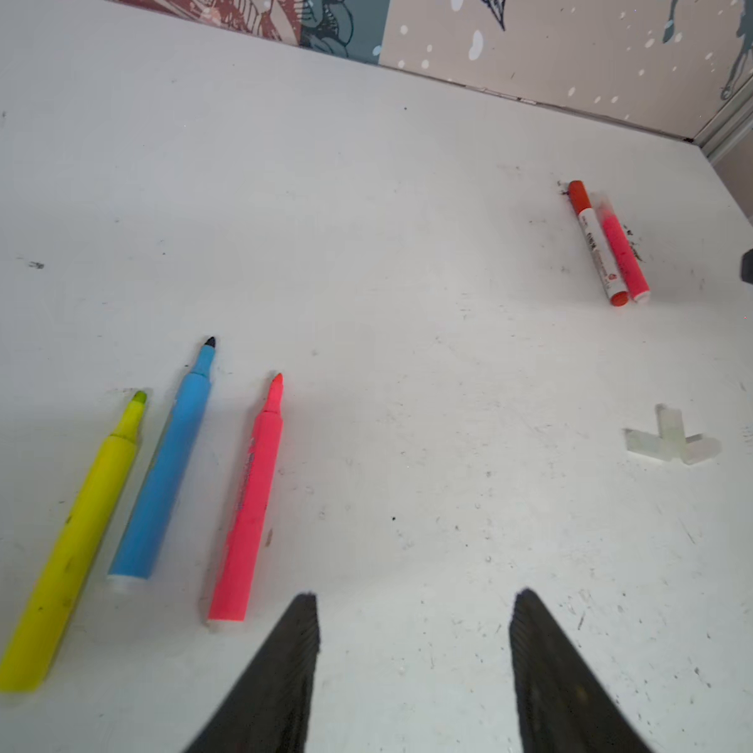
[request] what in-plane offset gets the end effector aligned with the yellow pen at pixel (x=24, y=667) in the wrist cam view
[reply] Left 5.7 inches, down 3.0 inches
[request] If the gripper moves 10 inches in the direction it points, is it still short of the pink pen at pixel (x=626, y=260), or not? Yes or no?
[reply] Yes
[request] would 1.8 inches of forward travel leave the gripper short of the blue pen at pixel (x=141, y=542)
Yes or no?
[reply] Yes
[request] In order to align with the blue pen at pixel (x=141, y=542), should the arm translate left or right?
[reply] Left
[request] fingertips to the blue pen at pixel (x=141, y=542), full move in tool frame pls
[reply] Left 4.6 inches, down 2.4 inches, forward 2.9 inches
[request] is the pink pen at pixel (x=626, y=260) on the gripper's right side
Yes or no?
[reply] Yes
